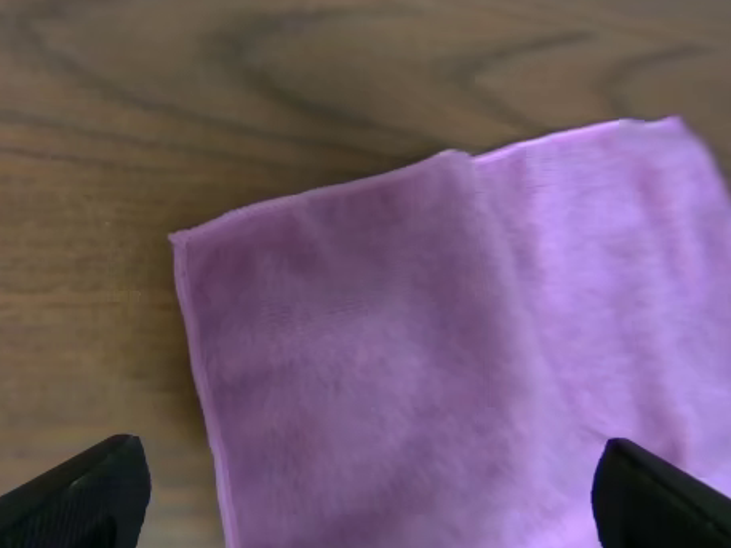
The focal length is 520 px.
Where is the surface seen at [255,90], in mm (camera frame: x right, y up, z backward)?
(-49, 82, -233)

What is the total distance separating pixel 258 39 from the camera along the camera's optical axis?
24.0 centimetres

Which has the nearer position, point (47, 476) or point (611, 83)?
point (47, 476)

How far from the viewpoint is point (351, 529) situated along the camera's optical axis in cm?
19.3

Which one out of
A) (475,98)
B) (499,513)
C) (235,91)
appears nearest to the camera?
(499,513)

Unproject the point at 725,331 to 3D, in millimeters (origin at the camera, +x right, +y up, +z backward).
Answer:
(183, -29, -262)

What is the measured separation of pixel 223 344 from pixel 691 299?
0.756 feet

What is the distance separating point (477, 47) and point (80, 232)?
211 mm

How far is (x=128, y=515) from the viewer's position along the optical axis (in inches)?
3.50

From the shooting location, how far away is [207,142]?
0.22 metres

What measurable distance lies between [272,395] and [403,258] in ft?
0.26

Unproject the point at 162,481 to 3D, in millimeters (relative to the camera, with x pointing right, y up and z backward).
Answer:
(-72, -73, -182)

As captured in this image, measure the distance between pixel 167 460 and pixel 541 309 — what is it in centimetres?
17.0

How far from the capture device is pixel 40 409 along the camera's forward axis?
178 mm

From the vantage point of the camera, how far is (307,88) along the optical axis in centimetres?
24.0

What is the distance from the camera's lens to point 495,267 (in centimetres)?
23.8

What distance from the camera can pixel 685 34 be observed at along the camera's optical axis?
31.9 cm

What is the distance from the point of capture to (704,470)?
9.25 inches

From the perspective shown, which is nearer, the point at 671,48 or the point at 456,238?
the point at 456,238

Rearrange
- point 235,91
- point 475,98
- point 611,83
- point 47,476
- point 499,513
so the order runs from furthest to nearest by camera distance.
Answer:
point 611,83 → point 475,98 → point 235,91 → point 499,513 → point 47,476

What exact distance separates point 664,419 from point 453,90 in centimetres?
18.7

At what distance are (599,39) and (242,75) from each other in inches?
8.10

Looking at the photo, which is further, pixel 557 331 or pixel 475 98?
pixel 475 98
